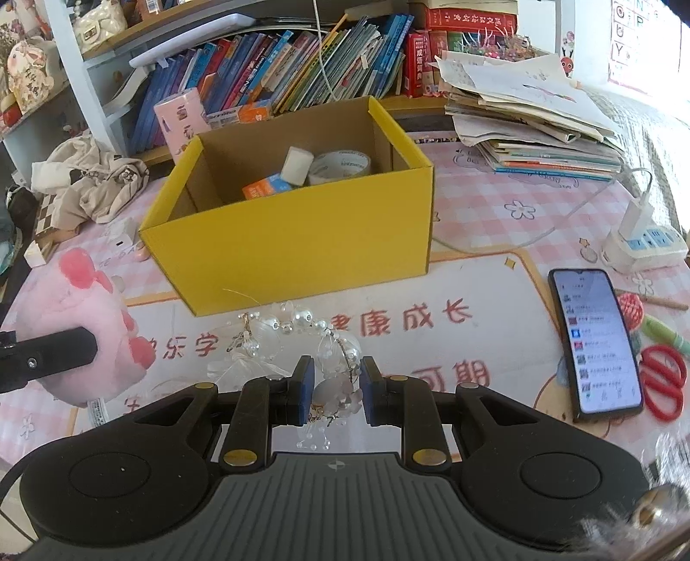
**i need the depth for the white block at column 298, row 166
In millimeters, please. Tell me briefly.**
366 mm or so.

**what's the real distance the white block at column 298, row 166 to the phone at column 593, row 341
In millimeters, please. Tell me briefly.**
They're about 367 mm apart.

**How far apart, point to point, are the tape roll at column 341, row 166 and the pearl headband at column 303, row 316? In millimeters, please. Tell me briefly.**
Roughly 329 mm in a straight line.

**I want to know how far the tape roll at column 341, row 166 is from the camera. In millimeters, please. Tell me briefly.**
It's about 427 mm away.

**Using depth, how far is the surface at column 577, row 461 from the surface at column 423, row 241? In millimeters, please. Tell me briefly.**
Estimated: 244 mm.

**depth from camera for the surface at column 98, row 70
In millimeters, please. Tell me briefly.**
It's about 435 mm away.

